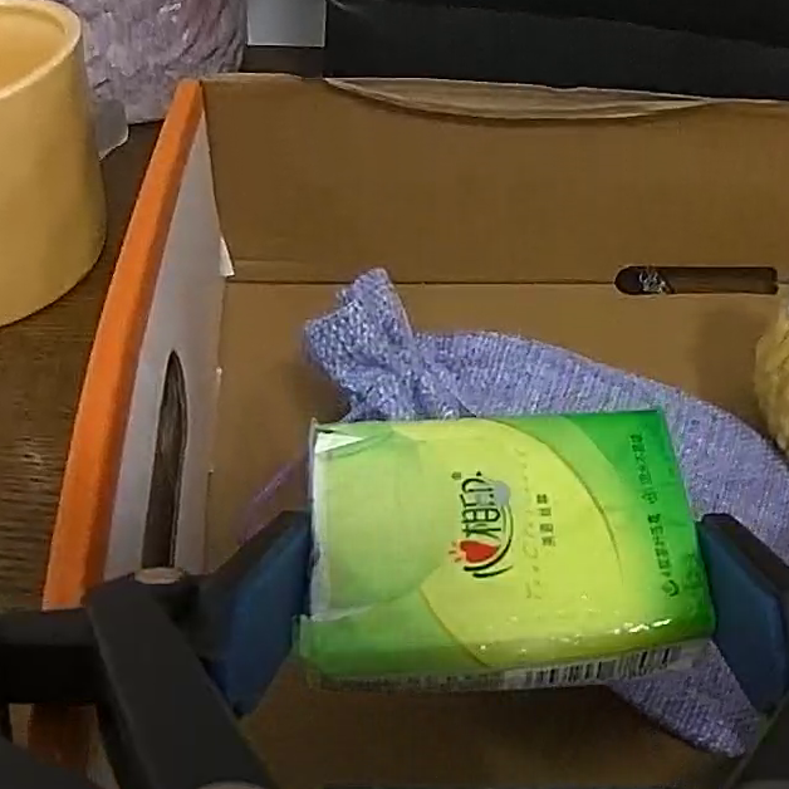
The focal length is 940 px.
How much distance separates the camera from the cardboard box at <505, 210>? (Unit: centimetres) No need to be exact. About 29 centimetres
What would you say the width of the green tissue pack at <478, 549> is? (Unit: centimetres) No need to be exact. About 6 centimetres
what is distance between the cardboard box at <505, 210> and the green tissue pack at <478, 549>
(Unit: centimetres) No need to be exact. About 16 centimetres
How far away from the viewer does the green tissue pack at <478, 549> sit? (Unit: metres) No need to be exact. About 0.15 metres
